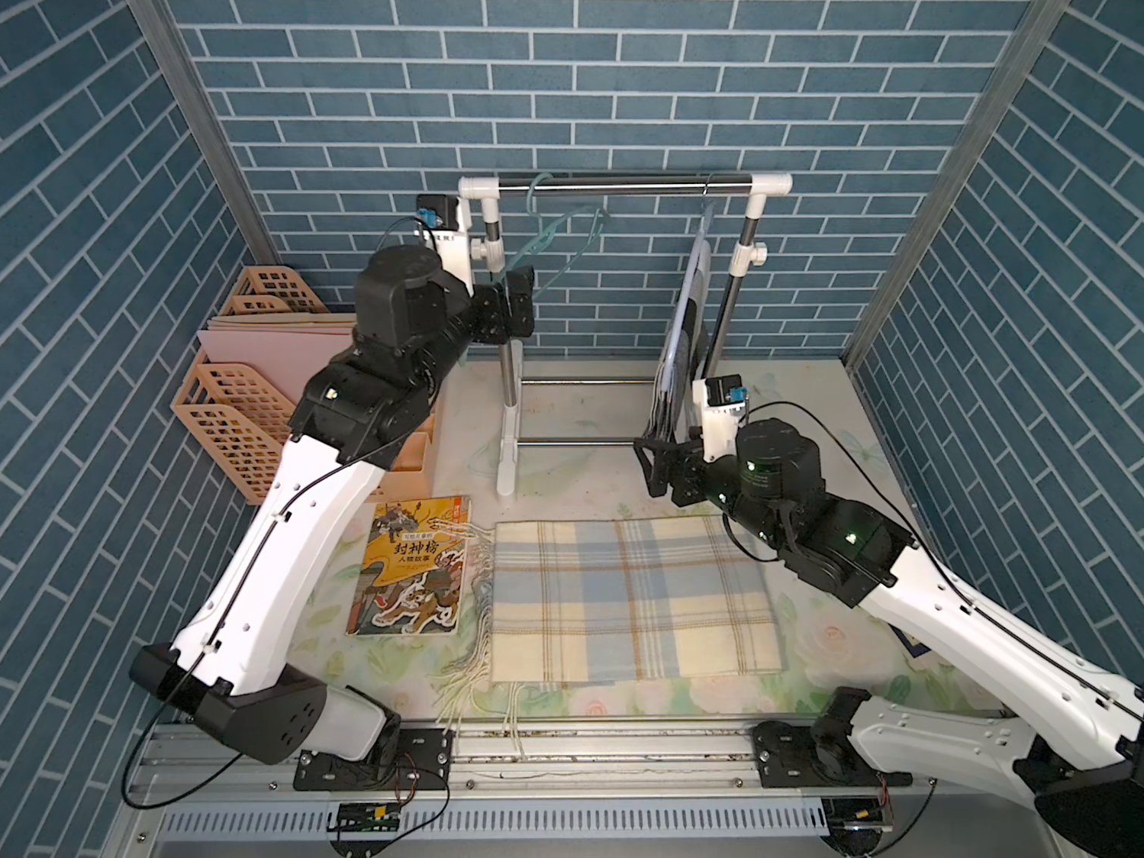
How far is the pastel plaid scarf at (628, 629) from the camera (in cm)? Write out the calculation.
Actual size ≈ 45.7 cm
Edges: (477, 635), (778, 623)
Size in pixels = √((778 − 477)² + (635 − 623)²) = 301 px
Focal length ≈ 560 px
Distance from the camera = focal length × actual size ÷ size in pixels = 560 × 45.7 ÷ 301 = 85.0 cm
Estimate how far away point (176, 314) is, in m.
0.82
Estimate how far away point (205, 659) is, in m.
0.39
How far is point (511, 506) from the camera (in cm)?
100.6
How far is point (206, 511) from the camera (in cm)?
89.2
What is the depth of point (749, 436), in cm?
52.4
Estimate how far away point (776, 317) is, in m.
1.19
